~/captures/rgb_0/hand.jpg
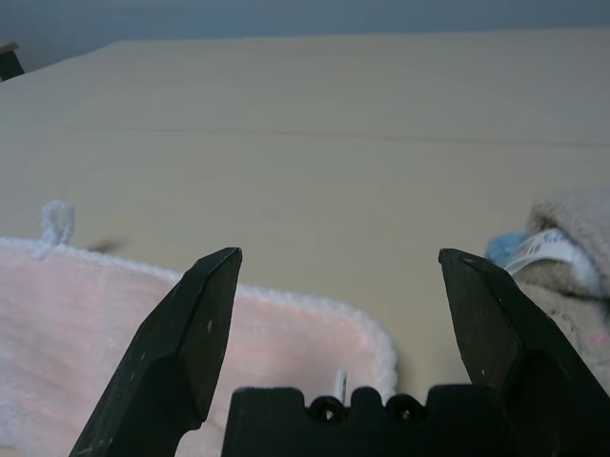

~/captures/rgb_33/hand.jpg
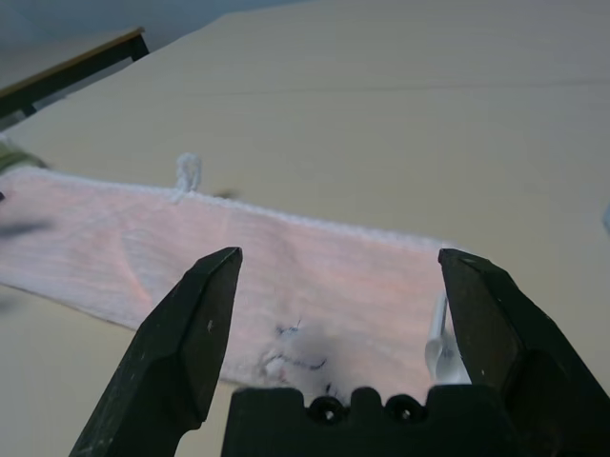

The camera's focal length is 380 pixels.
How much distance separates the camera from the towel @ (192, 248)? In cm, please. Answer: 26.5 centimeters
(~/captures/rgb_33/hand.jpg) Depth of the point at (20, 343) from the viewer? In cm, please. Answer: 23.2 centimeters
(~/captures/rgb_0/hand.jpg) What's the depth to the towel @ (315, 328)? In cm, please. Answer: 19.9 centimeters
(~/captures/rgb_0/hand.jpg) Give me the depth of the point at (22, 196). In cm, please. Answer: 36.0 centimeters
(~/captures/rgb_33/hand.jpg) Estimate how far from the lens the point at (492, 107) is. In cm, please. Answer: 35.7 centimeters
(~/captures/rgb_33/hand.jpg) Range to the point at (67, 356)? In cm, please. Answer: 21.6 centimeters
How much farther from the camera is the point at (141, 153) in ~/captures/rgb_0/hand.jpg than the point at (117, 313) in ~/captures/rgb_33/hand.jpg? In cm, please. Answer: 19.7 centimeters
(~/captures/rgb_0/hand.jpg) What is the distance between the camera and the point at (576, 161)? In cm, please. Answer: 35.5 centimeters
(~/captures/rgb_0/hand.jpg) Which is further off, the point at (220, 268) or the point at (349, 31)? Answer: The point at (349, 31)
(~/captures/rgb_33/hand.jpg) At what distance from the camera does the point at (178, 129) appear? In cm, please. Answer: 47.5 centimeters
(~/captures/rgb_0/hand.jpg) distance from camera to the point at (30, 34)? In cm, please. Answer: 117.4 centimeters
